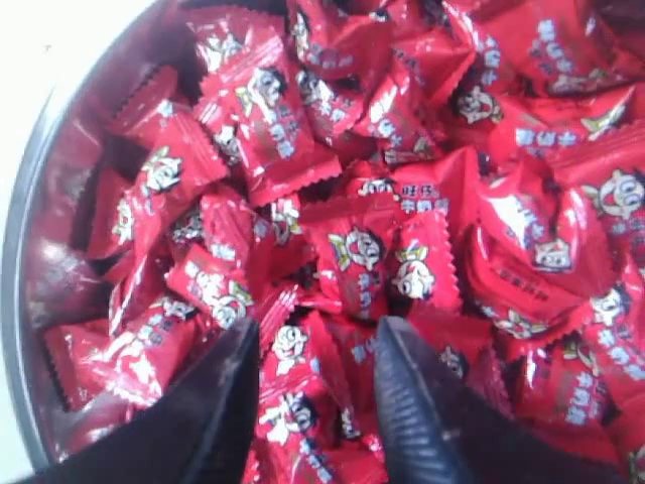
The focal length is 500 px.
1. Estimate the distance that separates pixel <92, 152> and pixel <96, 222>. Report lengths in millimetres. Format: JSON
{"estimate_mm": 24}
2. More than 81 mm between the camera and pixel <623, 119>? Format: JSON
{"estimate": true}
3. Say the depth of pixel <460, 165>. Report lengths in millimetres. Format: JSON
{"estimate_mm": 144}
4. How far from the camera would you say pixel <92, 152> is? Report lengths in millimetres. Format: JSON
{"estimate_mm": 169}
